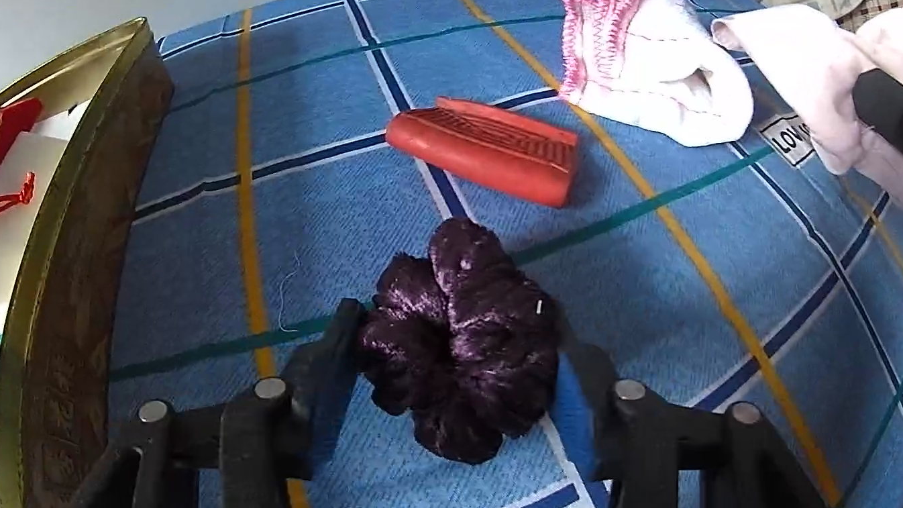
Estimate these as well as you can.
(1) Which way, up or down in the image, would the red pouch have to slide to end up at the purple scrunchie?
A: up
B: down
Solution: B: down
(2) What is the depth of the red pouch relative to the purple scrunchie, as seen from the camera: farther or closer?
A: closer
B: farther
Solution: B: farther
